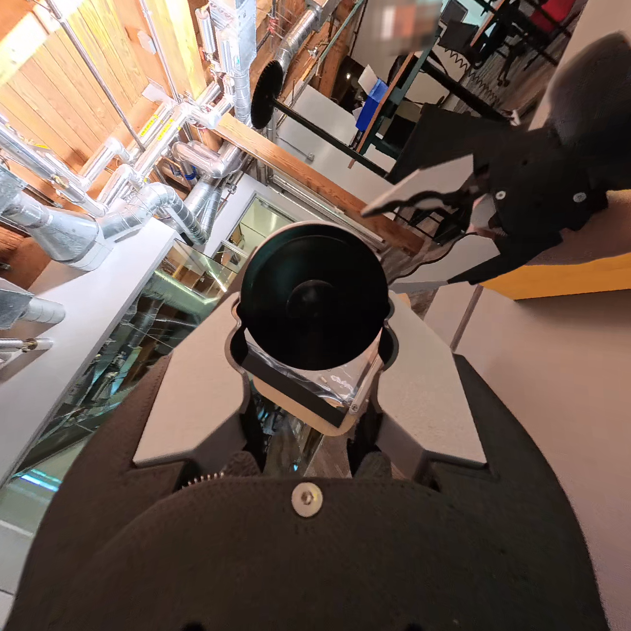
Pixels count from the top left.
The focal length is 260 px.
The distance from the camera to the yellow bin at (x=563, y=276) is 36 centimetres.
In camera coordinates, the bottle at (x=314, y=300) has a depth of 11 centimetres.
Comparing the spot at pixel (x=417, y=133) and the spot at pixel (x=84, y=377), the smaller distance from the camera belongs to the spot at pixel (x=417, y=133).
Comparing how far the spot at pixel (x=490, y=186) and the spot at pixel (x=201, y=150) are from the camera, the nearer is the spot at pixel (x=490, y=186).
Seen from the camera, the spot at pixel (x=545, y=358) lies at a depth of 37 centimetres.
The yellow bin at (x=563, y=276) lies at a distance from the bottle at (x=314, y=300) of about 42 centimetres.
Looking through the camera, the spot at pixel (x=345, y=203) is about 306 centimetres away.
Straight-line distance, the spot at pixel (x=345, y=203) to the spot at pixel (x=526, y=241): 313 centimetres.
